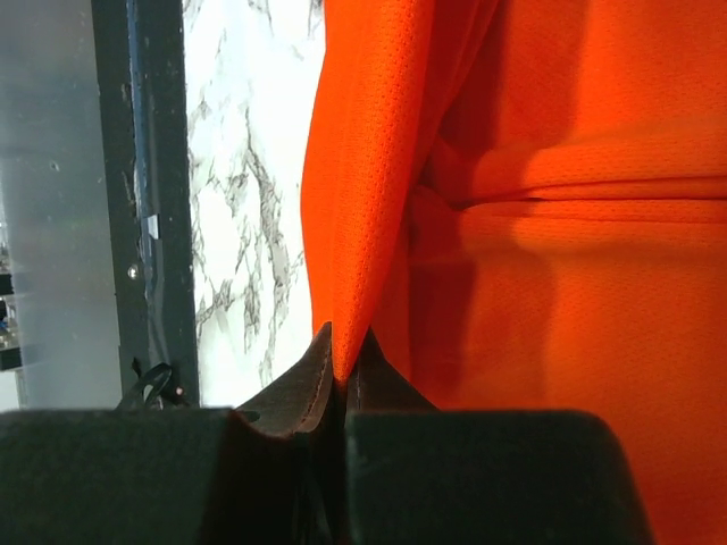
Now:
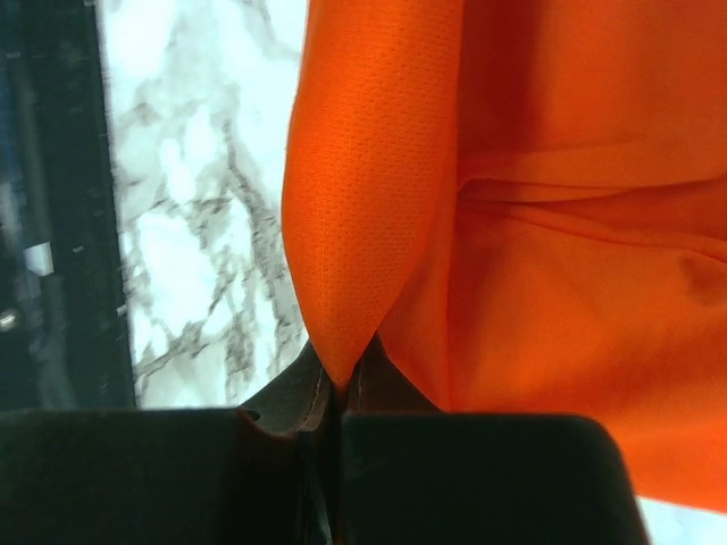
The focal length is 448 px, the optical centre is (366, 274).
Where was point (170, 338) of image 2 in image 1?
[214, 293]
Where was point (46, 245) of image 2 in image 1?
[156, 216]
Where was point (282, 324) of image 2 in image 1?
[277, 284]
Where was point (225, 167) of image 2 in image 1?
[245, 148]
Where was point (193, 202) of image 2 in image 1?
[228, 178]
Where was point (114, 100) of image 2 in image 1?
[189, 101]
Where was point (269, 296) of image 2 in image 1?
[270, 259]
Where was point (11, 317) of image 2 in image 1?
[136, 268]
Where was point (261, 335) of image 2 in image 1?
[265, 294]
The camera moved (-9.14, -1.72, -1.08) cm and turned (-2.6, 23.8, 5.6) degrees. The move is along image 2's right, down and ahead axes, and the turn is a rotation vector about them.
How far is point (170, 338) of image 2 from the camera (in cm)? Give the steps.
Same point in image 1: (214, 293)
Lens distortion: small
Corrected for the turn = (214, 293) rotated by (2.6, -23.8, -5.6) degrees = (-41, 305)
Shift in x = -41 − 170 = -211 px
Pixels from centre = -41 − 366 = -407 px
Depth = (focal length × move right − pixels from centre × move ahead) / shift = (448 × (-9.14) − (-407) × (-1.08)) / (-211) = (-4094.72 − 439.56) / (-211) = -4534.28 / (-211) = 21.5 cm
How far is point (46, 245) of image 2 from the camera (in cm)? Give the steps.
Same point in image 1: (156, 216)
Lens distortion: small
Corrected for the turn = (156, 216) rotated by (2.6, -23.8, -5.6) degrees = (-160, 209)
Shift in x = -160 − 46 = -206 px
Pixels from centre = -160 − 366 = -526 px
Depth = (focal length × move right − pixels from centre × move ahead) / shift = (448 × (-9.14) − (-526) × (-1.08)) / (-206) = (-4094.72 − 568.08) / (-206) = -4662.8 / (-206) = 22.6 cm
